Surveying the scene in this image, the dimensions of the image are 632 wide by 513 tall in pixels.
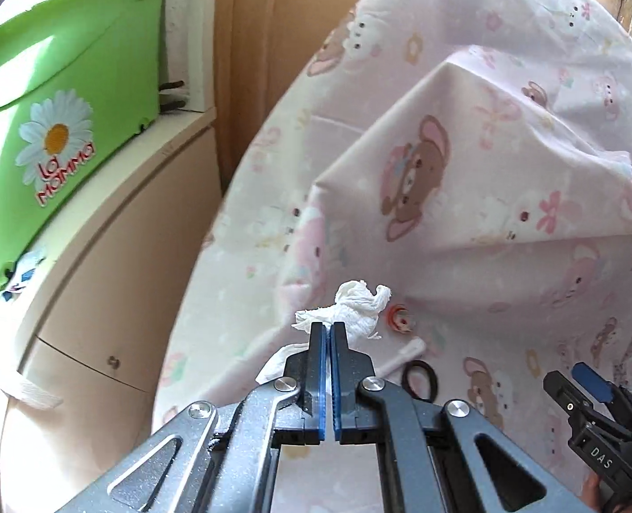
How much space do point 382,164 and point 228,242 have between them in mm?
152

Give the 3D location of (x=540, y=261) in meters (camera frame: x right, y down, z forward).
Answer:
(0.183, 0.004, 0.168)

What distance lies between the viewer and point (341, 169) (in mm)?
176

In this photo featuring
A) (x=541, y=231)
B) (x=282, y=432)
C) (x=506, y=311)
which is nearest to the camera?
(x=282, y=432)

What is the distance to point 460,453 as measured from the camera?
0.155 ft

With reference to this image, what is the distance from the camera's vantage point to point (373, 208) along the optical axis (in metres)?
0.190

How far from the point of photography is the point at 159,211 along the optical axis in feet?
1.205

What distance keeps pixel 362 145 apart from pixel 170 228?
366 mm

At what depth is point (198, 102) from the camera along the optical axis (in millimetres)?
361

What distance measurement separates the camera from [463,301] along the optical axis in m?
0.217

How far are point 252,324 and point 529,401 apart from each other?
29.2cm

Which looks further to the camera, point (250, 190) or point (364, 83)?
point (250, 190)

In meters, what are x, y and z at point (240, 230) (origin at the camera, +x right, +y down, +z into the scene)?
(-0.069, -0.024, 0.244)

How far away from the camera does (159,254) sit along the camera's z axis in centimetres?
39.7

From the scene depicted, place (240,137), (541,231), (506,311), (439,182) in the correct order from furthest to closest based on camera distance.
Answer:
(240,137), (506,311), (439,182), (541,231)

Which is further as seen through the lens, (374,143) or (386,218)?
(386,218)

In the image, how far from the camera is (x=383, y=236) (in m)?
0.207

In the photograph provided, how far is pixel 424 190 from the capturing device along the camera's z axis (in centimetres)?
19.4

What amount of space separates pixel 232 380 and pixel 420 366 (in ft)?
0.503

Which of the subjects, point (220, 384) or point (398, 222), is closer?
point (220, 384)

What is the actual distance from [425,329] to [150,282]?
409 millimetres

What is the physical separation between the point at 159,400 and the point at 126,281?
0.236 metres

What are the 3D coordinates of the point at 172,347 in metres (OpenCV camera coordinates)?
(-0.121, 0.076, 0.200)
